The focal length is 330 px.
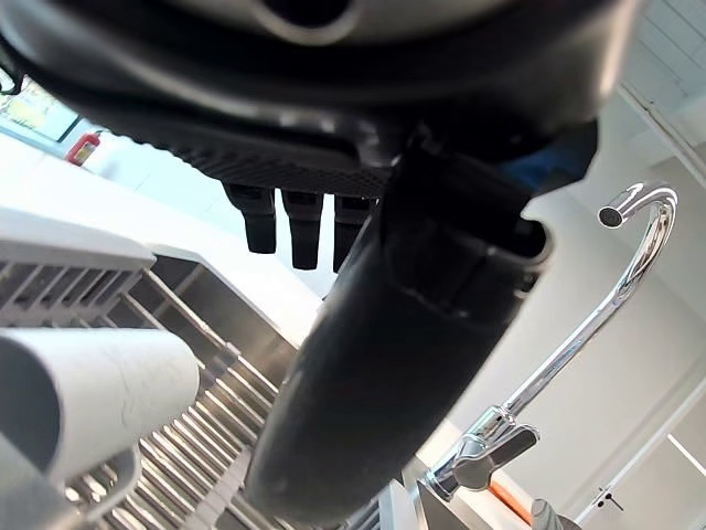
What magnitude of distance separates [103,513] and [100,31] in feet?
0.769

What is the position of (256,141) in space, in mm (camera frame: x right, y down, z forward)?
(-19, -23, 56)

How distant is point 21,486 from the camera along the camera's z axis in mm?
134

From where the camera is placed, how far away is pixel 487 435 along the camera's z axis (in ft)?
1.315

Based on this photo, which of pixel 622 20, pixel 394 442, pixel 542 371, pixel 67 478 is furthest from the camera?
pixel 542 371

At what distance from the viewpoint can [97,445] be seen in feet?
0.639

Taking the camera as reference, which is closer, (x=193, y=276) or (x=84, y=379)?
(x=84, y=379)

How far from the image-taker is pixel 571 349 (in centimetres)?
41.6

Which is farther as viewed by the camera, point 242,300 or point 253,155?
point 242,300

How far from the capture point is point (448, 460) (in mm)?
417

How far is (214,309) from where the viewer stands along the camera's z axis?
48.5cm

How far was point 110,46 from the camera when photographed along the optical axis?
0.141 ft

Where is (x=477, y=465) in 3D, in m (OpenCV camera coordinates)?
(0.127, 0.219, 0.393)

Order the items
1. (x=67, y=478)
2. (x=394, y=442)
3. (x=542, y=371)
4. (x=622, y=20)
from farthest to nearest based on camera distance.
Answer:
(x=542, y=371) → (x=67, y=478) → (x=394, y=442) → (x=622, y=20)

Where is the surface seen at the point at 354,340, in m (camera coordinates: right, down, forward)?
(-0.002, 0.010, 0.054)

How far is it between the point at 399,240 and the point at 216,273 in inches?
19.77

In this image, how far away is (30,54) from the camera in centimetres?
4.7

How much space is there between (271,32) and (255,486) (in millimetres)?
89

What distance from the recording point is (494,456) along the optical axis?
0.385 m

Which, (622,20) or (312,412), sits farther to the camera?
(312,412)

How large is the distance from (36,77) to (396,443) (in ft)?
0.276
